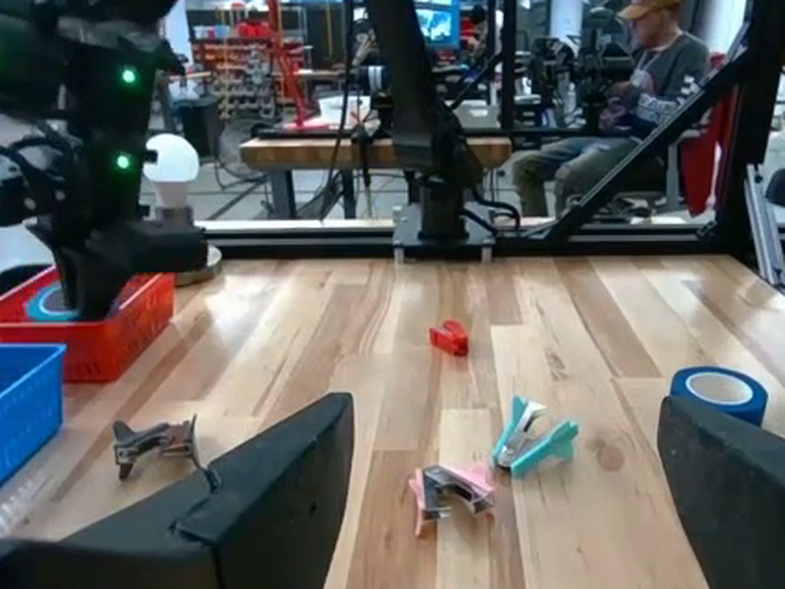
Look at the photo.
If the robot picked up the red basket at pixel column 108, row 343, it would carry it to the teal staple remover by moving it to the right in the frame.
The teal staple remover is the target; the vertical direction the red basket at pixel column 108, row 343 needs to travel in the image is down.
